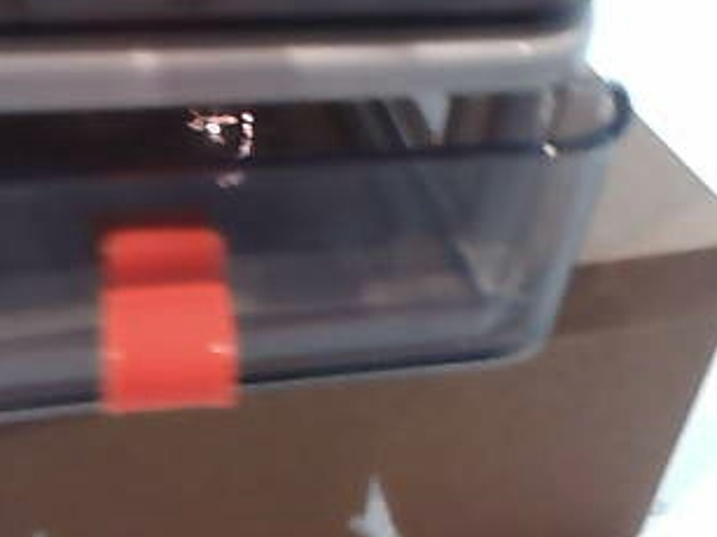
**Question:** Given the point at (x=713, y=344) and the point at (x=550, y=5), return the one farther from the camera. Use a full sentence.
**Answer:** Given the point at (x=713, y=344) and the point at (x=550, y=5), the farther one from the lens is the point at (x=713, y=344).

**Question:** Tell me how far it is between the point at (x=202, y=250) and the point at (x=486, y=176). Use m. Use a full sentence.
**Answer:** As the crow flies, the point at (x=202, y=250) to the point at (x=486, y=176) is 0.045m.

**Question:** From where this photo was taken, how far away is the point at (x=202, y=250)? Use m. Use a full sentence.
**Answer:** The depth of the point at (x=202, y=250) is 0.148m.

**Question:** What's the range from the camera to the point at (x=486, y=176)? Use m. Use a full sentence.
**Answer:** The point at (x=486, y=176) lies at roughly 0.161m from the camera.

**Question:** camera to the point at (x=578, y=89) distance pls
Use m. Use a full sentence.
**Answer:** The range from the camera to the point at (x=578, y=89) is 0.166m.

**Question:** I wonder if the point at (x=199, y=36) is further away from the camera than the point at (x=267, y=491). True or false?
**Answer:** False

